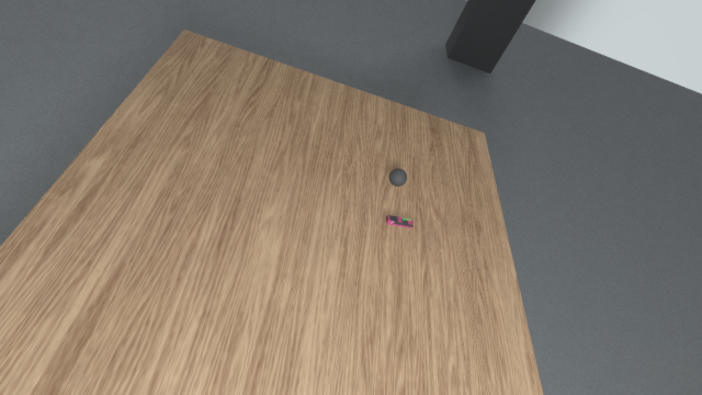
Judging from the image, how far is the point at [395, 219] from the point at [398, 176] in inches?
approximately 5 in
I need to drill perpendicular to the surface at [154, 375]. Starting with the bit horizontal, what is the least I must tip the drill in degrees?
approximately 90°
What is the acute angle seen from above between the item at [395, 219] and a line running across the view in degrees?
approximately 3°
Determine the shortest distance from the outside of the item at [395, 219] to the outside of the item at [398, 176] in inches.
approximately 4 in
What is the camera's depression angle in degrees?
approximately 42°
